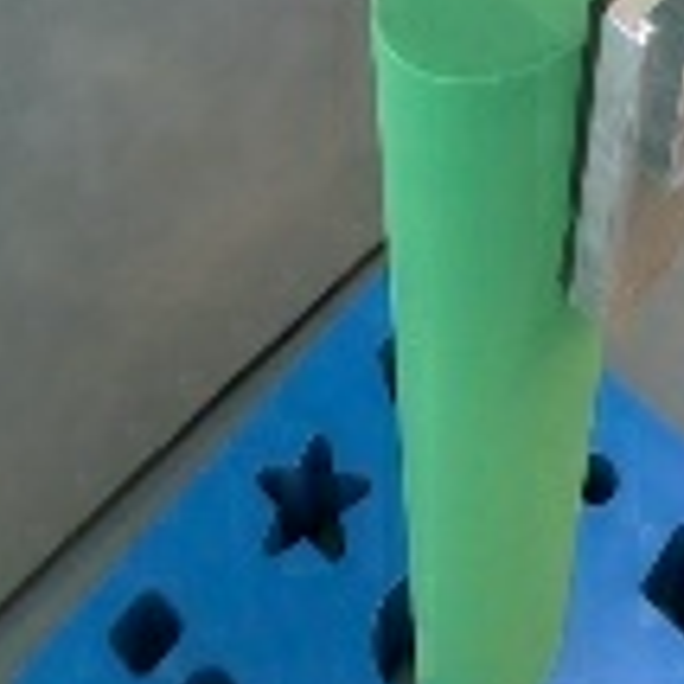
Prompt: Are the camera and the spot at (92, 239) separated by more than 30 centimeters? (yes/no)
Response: Yes.

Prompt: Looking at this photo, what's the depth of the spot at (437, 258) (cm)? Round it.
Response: 14 centimeters.

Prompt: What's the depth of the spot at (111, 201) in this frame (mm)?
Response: 461 millimeters.

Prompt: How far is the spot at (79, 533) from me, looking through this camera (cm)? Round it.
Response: 46 centimeters.

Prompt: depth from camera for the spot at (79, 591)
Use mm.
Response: 450 millimeters.

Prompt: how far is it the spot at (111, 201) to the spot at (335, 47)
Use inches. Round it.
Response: 5 inches.

